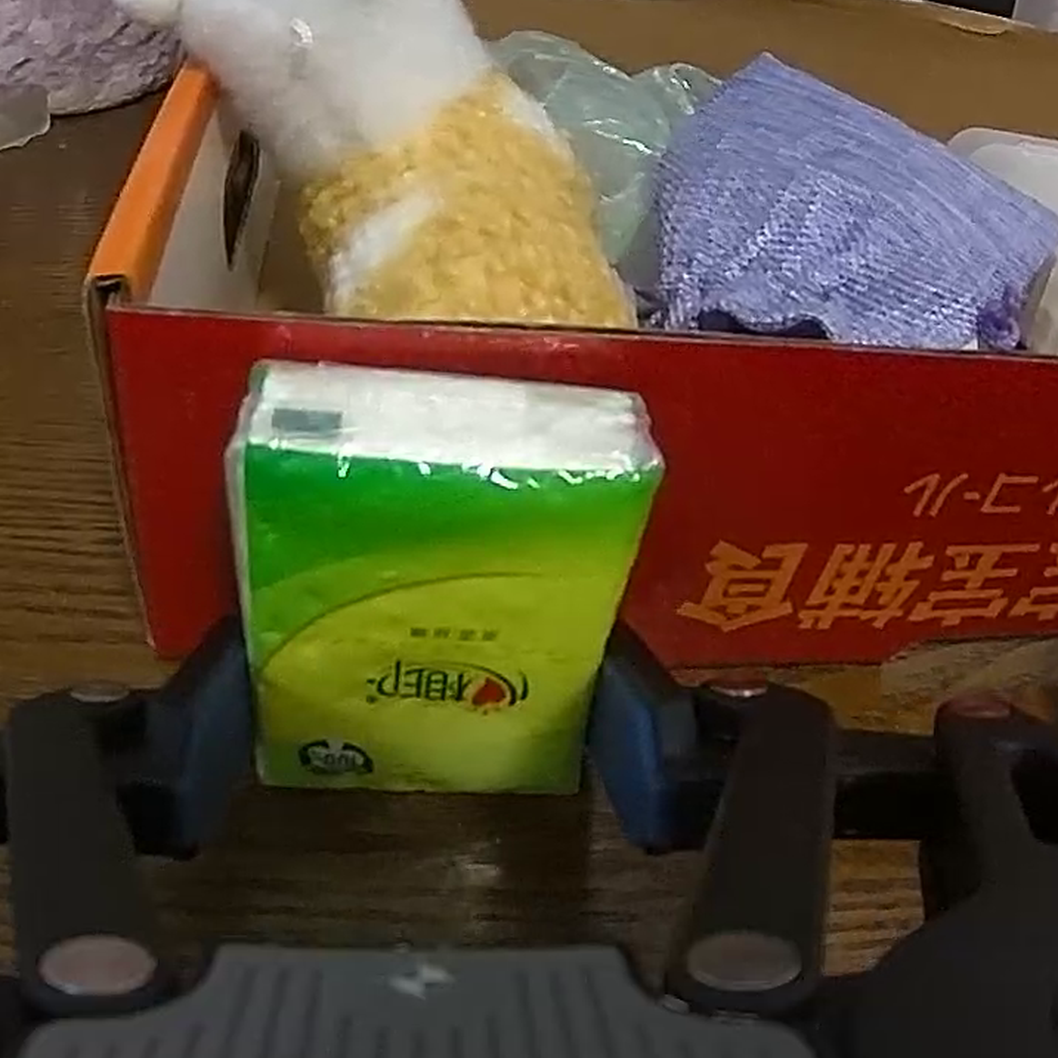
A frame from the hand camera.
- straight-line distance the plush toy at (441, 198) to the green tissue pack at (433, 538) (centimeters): 8.3
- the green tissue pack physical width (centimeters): 4.5
